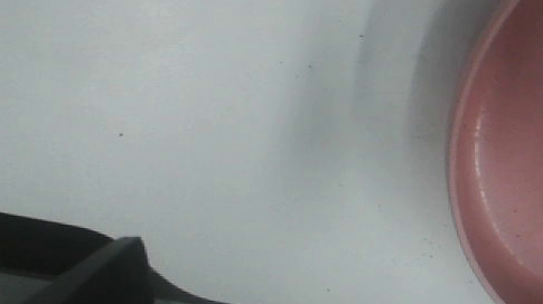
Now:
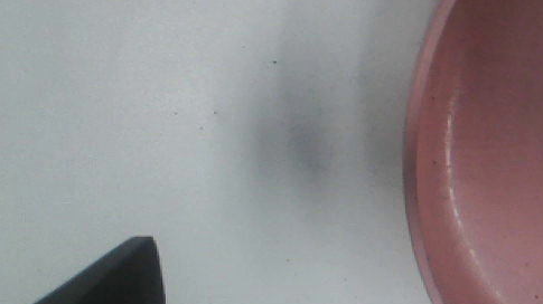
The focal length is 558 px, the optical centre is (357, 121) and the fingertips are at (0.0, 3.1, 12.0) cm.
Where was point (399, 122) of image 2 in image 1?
[444, 94]
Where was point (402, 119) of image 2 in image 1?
[448, 93]
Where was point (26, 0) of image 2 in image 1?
out of view
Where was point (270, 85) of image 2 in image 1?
[352, 51]
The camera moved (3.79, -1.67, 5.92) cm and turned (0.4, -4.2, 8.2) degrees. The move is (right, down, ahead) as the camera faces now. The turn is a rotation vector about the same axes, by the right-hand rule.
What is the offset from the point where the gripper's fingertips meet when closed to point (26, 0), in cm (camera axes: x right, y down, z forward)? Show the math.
In image 1: out of view, so can't triangulate
Depth by eye ≈ 16.3 cm
Right of the camera ≈ -9.5 cm
Down from the camera ≈ -3.5 cm
From the fingertips = (right, down, depth) - fingertips = (-9.5, -3.5, 16.3) - (0.0, 3.1, 12.0) = (-9.5, -6.6, 4.3) cm
If I closed now, would that point be between the fingertips? no
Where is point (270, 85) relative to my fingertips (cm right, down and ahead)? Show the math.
In image 1: (352, 51)
Lens distortion: small
Without the rotation = (352, 51) rotated by (-0.4, 4.2, -8.2) degrees = (383, 53)
Disparity in x = 383 - 270 = 113 px
Pixels from centre = 383 - 357 = 26 px
Depth = (focal length × move right - pixels from centre × move ahead) / disparity = (558 × 3.79 - 26 × 5.92) / 113 = (2114.82 - 153.92) / 113 = 1960.9 / 113 = 17.4 cm
Right of the camera = (x - centre x) × depth / focal length = (270 - 357) × 17.4 / 558 = -2.7 cm
Down from the camera = (y - centre y) × depth / focal length = (85 - 121) × 17.4 / 558 = -1.1 cm
From the fingertips = (right, down, depth) - fingertips = (-2.7, -1.1, 17.4) - (0.0, 3.1, 12.0) = (-2.7, -4.2, 5.4) cm
If I closed now, would that point be between the fingertips? no
